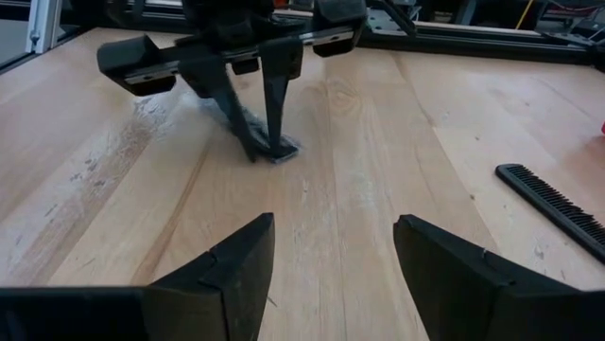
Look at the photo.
Question: Gripper aimed at the small silvery sachet near (283, 150), within 0.01 m? True or false?
Answer: false

Question: what's the forward distance to the small silvery sachet near (283, 150) from the fingertips along the gripper's axis
(Unit: m) Tell me briefly.
Answer: Close to 0.132 m.

